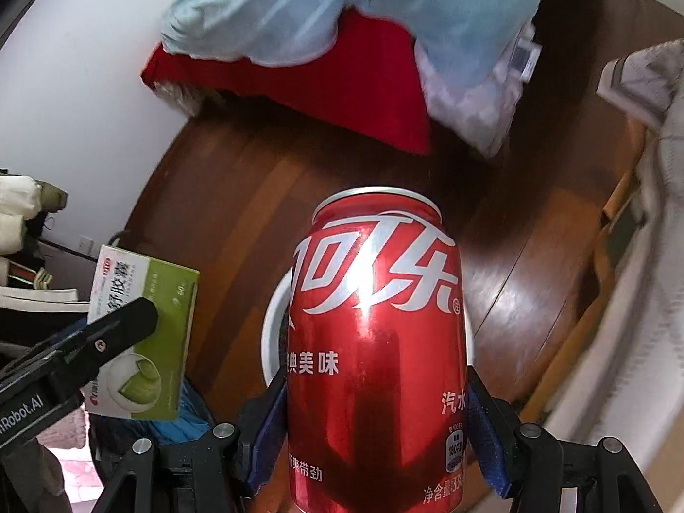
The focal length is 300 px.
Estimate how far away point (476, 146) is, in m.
0.422
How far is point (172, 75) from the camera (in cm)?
79.4
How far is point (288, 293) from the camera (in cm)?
36.4
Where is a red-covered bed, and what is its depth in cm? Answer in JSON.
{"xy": [329, 80], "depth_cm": 47.2}
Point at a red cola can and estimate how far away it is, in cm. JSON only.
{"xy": [373, 353], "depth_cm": 8.3}
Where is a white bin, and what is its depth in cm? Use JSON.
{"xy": [271, 323], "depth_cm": 35.8}
